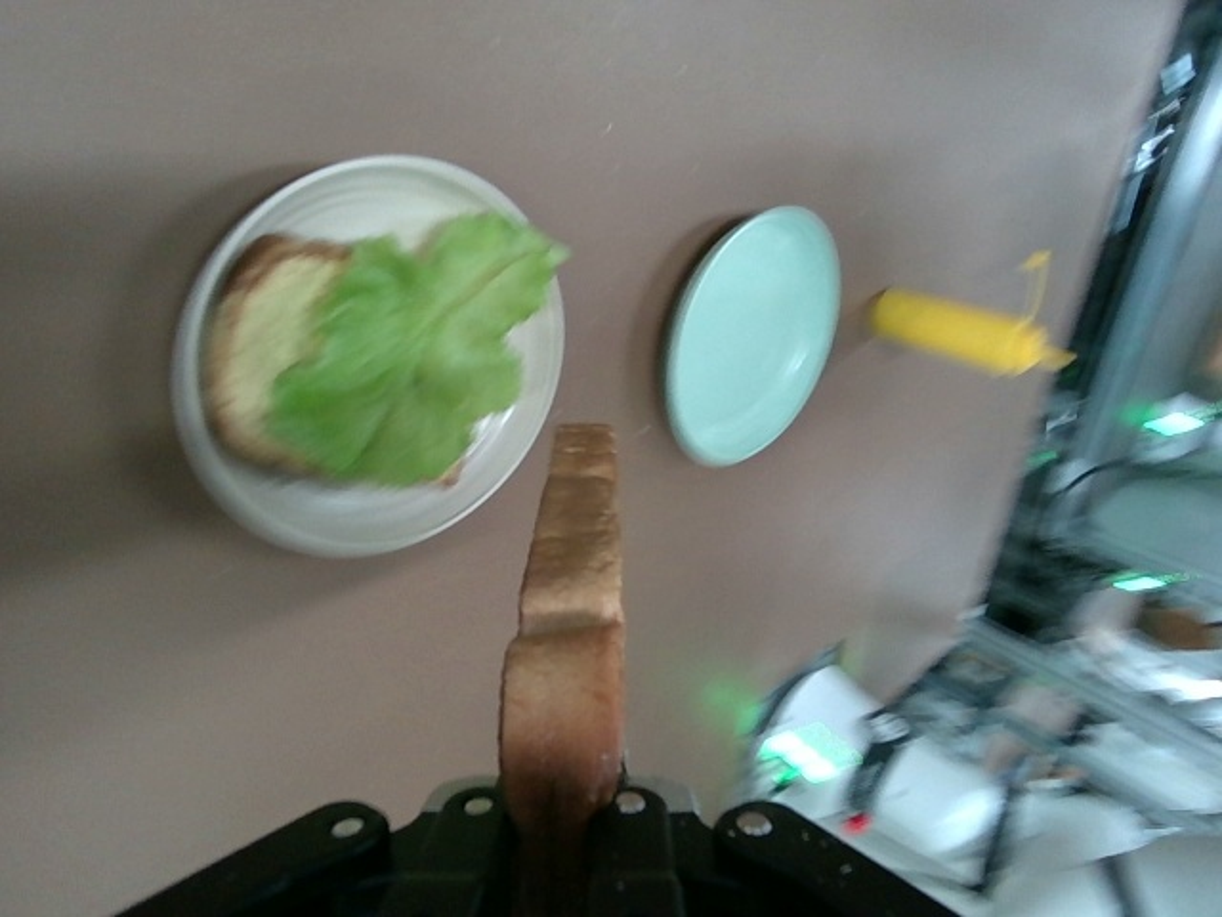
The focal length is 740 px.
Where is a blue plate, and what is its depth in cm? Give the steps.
Location: (757, 314)
Opposite edges: (708, 465), (794, 208)
Size in pixels = sqrt((794 - 708)^2 + (465 - 208)^2) = 271 px
Real size: about 20.6 cm
Depth = focal length * real size / size in pixels = 740 * 20.6 / 271 = 56.3 cm
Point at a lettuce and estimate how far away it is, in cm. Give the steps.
Location: (413, 362)
Opposite edges: (344, 480), (495, 215)
Size in pixels = sqrt((495 - 344)^2 + (480 - 215)^2) = 305 px
Real size: about 15.5 cm
Depth = focal length * real size / size in pixels = 740 * 15.5 / 305 = 37.6 cm
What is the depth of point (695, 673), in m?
0.763
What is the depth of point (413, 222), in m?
0.364
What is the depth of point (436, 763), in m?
0.530
